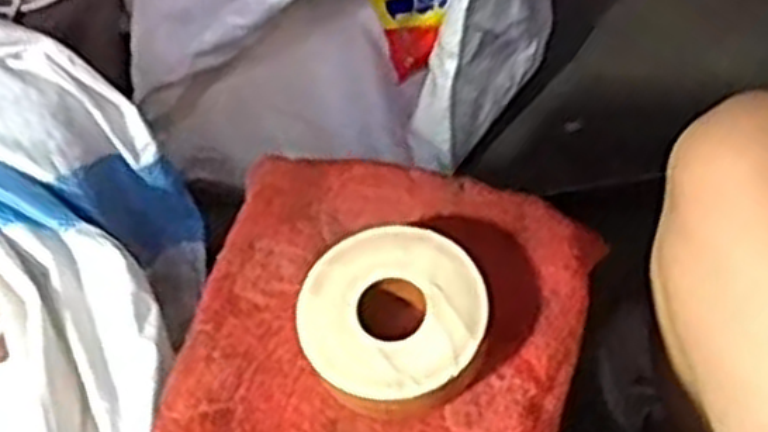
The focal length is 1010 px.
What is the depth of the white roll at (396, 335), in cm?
53.9
